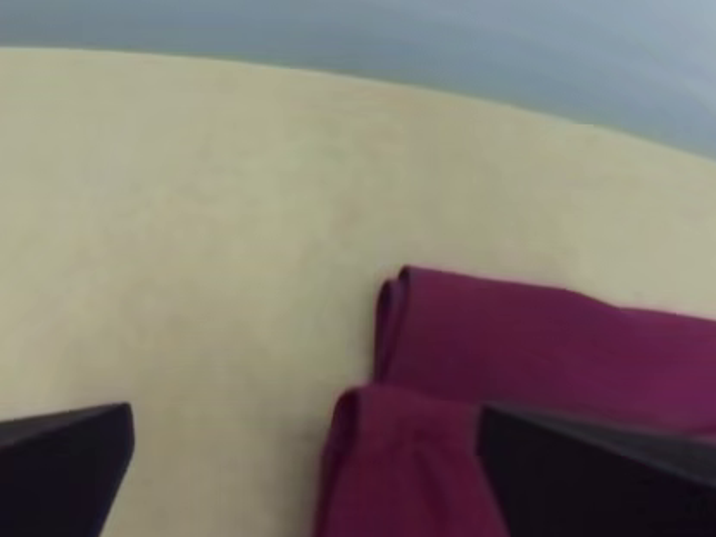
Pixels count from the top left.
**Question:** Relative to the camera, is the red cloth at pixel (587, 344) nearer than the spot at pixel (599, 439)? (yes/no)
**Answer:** no

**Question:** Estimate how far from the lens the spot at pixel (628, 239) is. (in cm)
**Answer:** 24.4 cm

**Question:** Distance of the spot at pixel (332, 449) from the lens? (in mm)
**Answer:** 174 mm

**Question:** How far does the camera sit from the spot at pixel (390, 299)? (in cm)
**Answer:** 19.6 cm

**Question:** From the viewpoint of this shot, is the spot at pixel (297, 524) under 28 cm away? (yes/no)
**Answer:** yes

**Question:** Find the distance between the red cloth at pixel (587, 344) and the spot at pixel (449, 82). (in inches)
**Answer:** 10.4 in

